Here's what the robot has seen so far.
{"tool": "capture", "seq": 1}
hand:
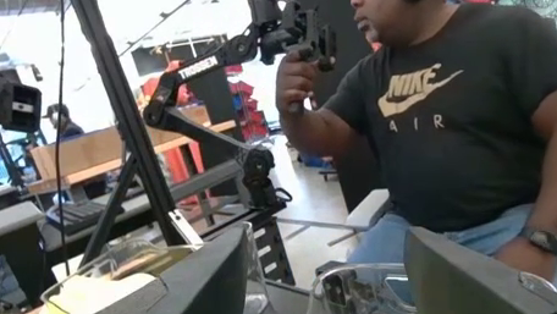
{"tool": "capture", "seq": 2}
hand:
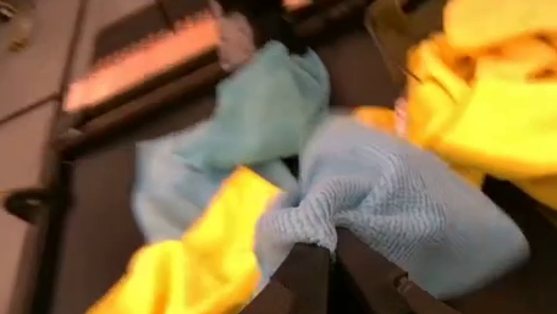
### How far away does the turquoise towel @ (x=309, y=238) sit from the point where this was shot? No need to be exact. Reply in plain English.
About 0.09 m.

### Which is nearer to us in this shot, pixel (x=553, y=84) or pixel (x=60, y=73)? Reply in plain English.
Pixel (x=553, y=84).

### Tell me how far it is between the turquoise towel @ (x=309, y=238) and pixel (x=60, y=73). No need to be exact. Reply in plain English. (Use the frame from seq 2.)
Estimated: 2.90 m.

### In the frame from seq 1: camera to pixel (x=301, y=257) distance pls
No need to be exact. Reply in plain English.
Its depth is about 2.64 m.

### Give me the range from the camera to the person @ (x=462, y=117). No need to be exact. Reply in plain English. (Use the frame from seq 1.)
Approximately 0.70 m.

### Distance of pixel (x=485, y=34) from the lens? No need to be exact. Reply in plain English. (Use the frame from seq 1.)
Its depth is about 0.67 m.

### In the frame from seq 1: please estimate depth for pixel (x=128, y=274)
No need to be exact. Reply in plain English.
I'd say 0.51 m.

